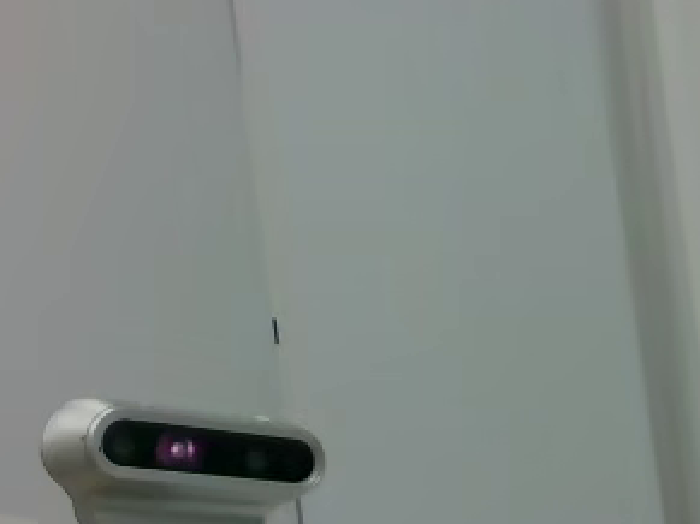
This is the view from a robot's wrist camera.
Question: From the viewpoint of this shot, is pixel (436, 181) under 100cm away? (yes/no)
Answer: No.

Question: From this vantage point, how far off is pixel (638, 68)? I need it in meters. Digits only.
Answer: 1.378

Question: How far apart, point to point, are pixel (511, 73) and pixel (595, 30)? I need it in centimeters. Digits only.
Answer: 9.1

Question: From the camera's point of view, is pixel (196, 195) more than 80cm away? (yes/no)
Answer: Yes.

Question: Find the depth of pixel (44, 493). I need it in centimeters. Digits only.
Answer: 145.3

